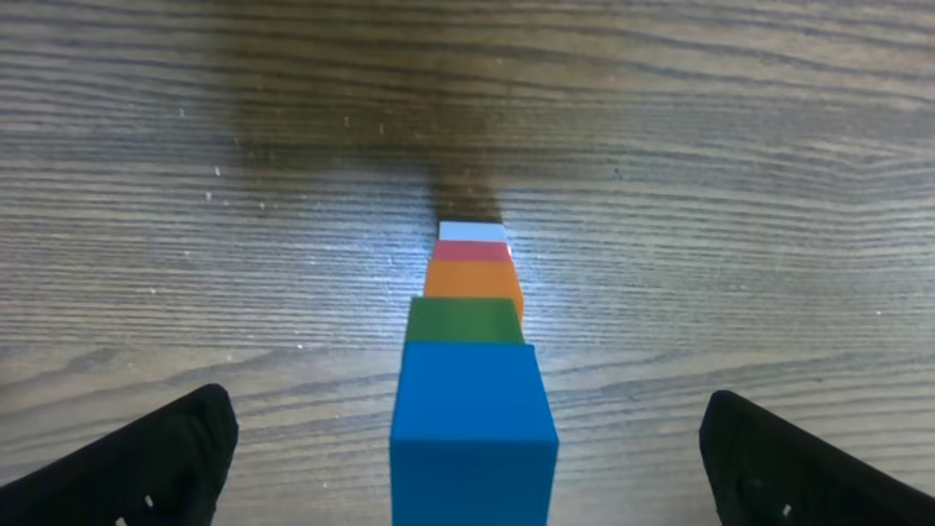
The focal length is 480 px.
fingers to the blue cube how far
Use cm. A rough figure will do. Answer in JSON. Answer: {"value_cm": 2}
